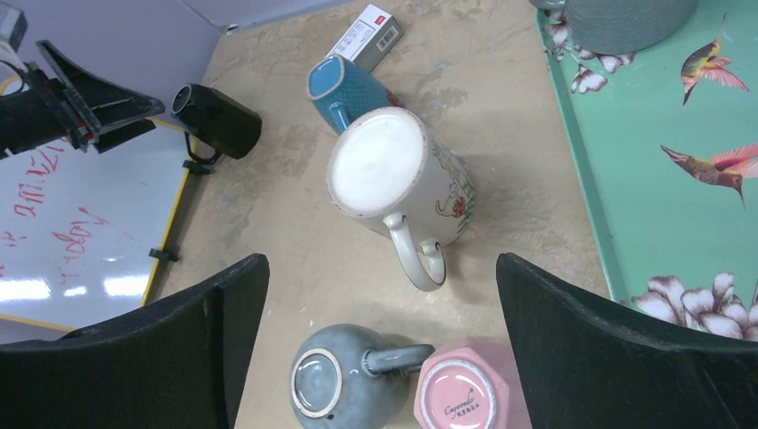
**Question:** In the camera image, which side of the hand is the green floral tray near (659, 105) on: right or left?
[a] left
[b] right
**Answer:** b

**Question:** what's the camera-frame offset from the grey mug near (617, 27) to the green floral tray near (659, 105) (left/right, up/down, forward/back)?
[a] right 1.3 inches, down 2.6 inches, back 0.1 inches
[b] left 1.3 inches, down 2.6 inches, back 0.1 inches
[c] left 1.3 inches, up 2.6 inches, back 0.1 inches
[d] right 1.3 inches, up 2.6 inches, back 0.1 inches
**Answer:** a

